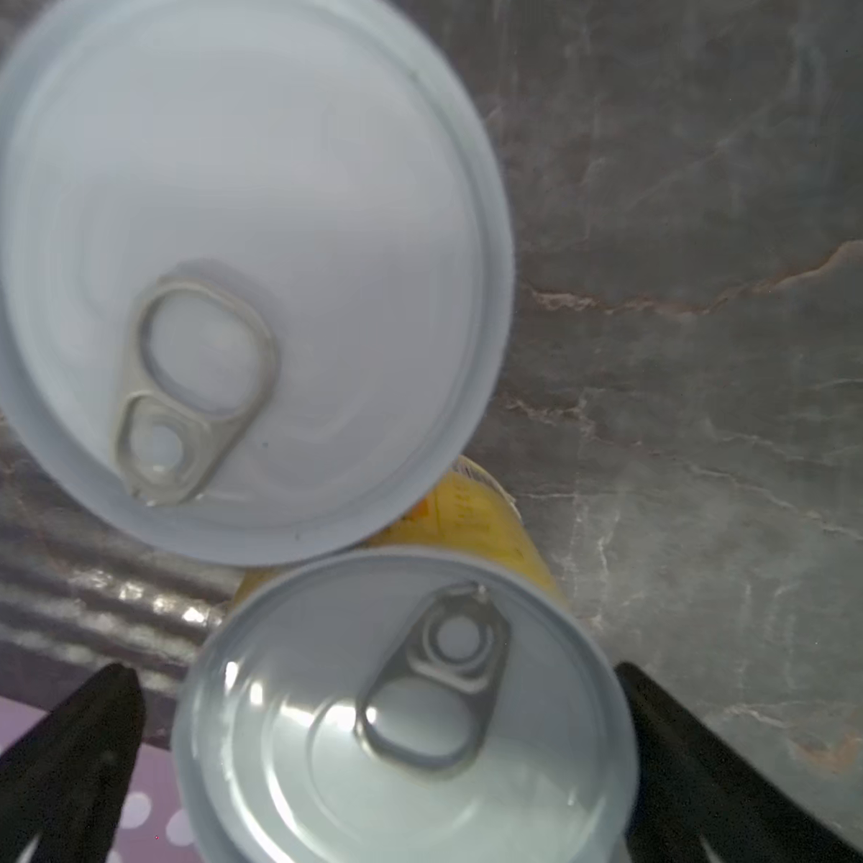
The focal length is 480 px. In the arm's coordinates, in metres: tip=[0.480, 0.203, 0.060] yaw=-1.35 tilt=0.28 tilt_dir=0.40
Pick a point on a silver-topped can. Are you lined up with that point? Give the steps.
Silver-topped can: at (400, 720)
Going straight down, the gripper lands at: (366, 695)
Gap right in the image: about 0.006 m
Gap up in the image: about 0.009 m, ignoring height (the point only appears below the landing spot because of the viewpoint)
Image right, in the arm's axes = (cos(yaw), sin(yaw)) = (cos(-1.35), sin(-1.35)) = (0.219, -0.976)
Image up, in the arm's axes = (-sin(yaw), cos(yaw)) = (0.976, 0.219)
Move = gap right * image right + gap up * image up = 0.006 * (0.219, -0.976) + 0.009 * (0.976, 0.219) = (0.010, -0.004) m
Goal = tip + move = (0.480, 0.203) + (0.010, -0.004) = (0.490, 0.199) m
Length of the move = sqrt(0.010^2 + (-0.004)^2) = 0.011 m
Lined up (within 0.02 m)? 0.011 < 0.02, so yes
